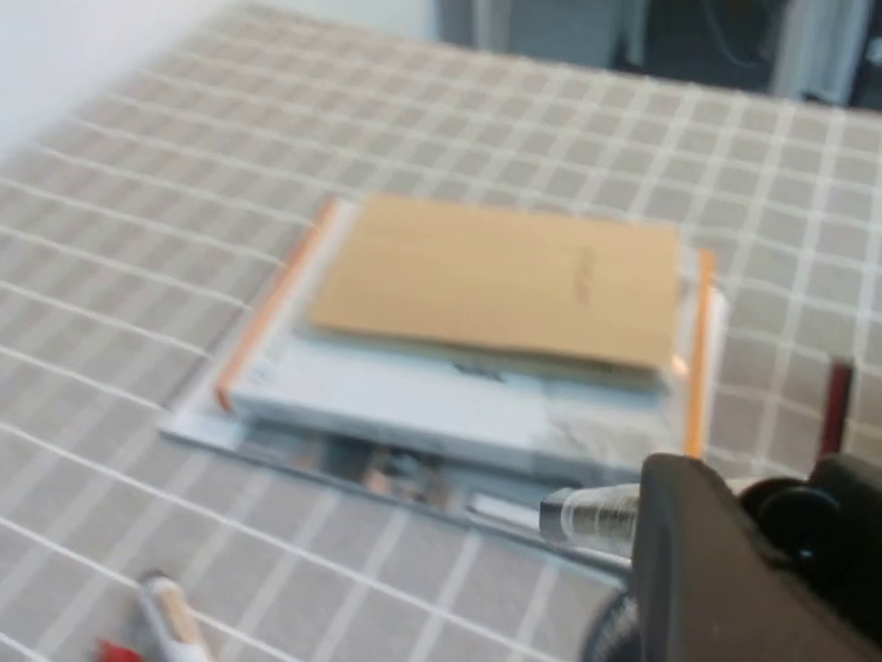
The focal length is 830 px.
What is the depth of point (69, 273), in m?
0.588
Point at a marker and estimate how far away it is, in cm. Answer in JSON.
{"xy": [167, 610], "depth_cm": 37.9}
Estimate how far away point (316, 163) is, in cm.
67.9
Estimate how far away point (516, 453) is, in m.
0.426
